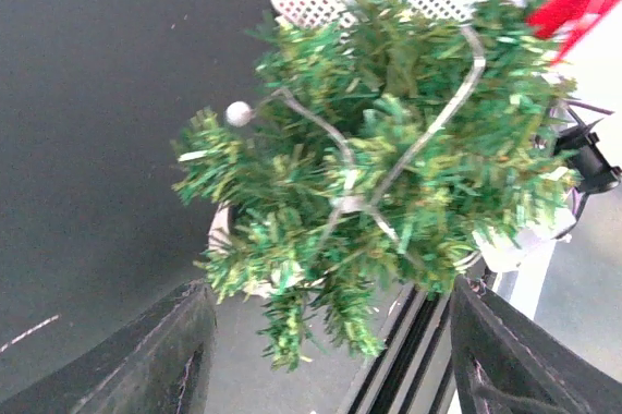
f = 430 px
Question: Quick check: is the white bulb to the right of the end effector?
(a) Yes (b) No
Answer: b

Question: Given the white bulb, is the tree down or up from it in the picture?
(a) up (b) down
Answer: b

Question: Looking at the tree, would the white bulb have to come closer to the camera or go farther from it to end up there?
(a) closer (b) farther
Answer: a

